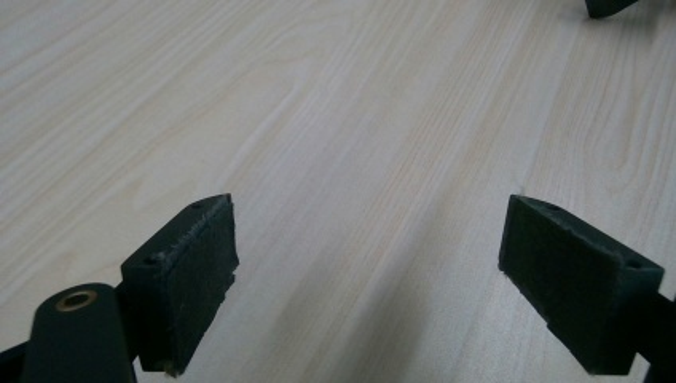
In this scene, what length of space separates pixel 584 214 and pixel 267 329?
143 millimetres

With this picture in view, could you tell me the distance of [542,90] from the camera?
0.186 meters

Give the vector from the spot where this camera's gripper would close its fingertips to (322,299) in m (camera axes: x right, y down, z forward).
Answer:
(-0.015, 0.034, 0.021)

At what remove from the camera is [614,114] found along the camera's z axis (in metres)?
0.179

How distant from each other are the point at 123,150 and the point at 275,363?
12.1 centimetres

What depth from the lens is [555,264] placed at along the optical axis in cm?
7.5

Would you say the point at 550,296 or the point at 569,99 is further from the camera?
the point at 569,99

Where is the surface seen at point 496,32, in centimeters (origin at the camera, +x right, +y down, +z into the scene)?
(9.5, -9.5, 20.7)

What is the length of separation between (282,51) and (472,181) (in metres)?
0.125

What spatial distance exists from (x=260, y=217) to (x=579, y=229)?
0.114 metres

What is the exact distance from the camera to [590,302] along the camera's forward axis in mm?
67

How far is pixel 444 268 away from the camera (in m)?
0.140

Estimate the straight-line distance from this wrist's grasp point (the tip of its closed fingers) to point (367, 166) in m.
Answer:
0.052

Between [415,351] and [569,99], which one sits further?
[569,99]

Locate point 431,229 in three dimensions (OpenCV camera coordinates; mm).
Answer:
(40, 16, 148)

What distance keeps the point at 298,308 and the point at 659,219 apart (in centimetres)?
16.1

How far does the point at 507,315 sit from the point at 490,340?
12mm

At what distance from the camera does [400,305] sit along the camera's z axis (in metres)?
0.133

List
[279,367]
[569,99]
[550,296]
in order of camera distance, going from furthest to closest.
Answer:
[569,99] → [279,367] → [550,296]

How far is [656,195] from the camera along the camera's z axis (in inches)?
6.17

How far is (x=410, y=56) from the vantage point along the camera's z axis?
0.196m

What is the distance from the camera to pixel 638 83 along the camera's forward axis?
0.620ft

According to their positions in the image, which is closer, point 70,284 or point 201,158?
point 70,284

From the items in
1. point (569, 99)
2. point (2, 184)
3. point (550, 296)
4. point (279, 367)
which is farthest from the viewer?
point (569, 99)

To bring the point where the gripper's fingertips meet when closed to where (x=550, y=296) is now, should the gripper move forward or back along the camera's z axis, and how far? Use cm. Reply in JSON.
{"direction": "back", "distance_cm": 3.7}

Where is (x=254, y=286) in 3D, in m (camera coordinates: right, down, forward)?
(-0.033, 0.037, 0.136)

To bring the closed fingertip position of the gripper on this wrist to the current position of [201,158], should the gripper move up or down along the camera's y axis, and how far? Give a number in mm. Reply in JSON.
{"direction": "up", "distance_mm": 23}
